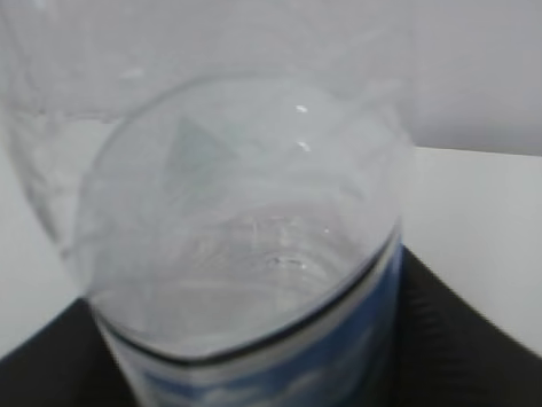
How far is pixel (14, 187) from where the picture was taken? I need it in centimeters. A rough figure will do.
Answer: 40cm
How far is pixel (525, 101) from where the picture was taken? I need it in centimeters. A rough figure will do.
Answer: 32cm
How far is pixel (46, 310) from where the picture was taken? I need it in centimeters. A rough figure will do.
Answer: 30cm
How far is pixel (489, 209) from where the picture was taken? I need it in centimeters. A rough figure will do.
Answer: 30cm
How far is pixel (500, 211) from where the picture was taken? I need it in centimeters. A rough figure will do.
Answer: 30cm
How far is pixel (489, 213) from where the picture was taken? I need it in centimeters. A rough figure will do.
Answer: 30cm
